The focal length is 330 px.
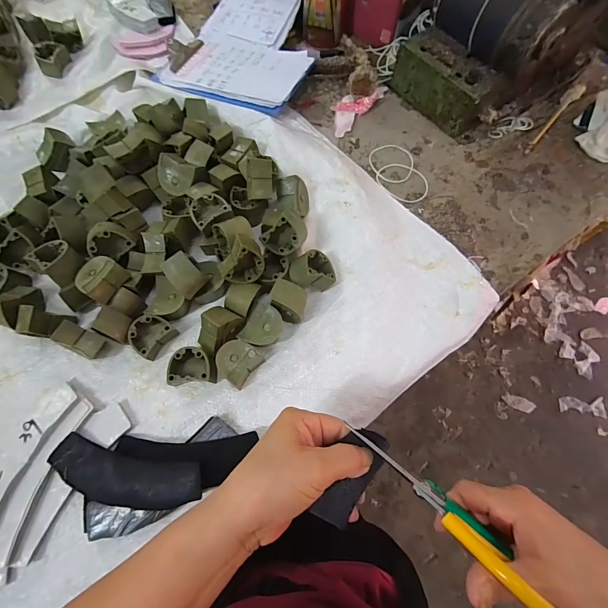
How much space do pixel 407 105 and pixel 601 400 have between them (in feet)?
3.65

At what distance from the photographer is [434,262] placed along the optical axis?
42.3 centimetres

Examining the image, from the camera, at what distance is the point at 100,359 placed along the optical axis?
37.8 cm

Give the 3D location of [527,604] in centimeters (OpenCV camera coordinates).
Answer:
(13.7, 18.4, 20.1)

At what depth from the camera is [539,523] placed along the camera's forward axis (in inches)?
9.17

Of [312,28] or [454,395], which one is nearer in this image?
[312,28]

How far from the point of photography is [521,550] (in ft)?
0.76

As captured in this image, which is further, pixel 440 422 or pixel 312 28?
pixel 440 422

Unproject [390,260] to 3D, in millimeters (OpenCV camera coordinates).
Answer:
(110, -55, 419)

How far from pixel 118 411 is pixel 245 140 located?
0.38 metres

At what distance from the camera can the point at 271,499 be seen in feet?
0.69

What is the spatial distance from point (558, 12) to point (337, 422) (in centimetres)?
51.1

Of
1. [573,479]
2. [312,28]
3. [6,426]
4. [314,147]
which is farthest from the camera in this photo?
[573,479]

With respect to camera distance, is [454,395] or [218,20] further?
[454,395]

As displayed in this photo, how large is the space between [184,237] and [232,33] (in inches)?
15.97

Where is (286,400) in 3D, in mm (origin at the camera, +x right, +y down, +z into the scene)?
(-19, 107, 363)

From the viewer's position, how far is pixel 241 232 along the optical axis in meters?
0.36

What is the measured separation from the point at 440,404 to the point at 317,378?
2.650 ft

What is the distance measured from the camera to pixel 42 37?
53.2cm

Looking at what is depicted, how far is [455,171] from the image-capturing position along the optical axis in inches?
19.14

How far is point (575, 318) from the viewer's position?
1.14 m

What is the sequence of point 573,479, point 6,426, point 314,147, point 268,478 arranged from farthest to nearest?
point 573,479 > point 314,147 > point 6,426 > point 268,478

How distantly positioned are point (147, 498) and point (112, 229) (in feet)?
0.94
